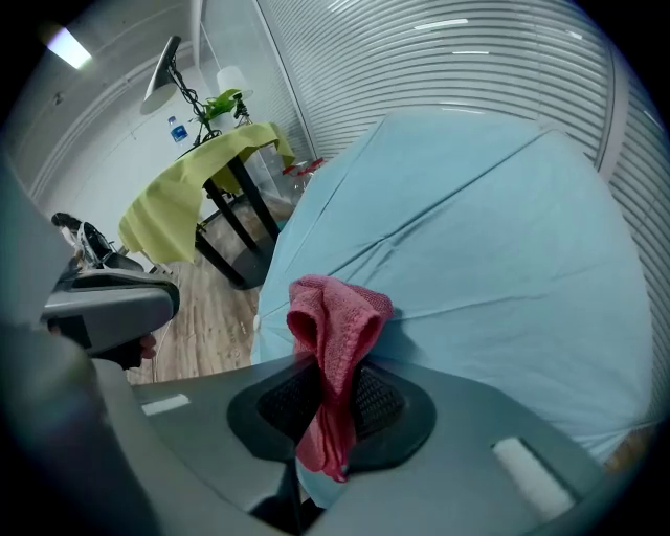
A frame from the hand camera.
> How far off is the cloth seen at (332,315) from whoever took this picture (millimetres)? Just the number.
89
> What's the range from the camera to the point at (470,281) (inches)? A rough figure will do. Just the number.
3
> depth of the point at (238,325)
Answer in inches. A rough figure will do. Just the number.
32
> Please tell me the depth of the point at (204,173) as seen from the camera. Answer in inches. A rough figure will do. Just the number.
14
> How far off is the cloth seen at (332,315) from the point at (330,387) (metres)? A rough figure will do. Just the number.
0.04
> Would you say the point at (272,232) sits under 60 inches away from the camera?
Yes
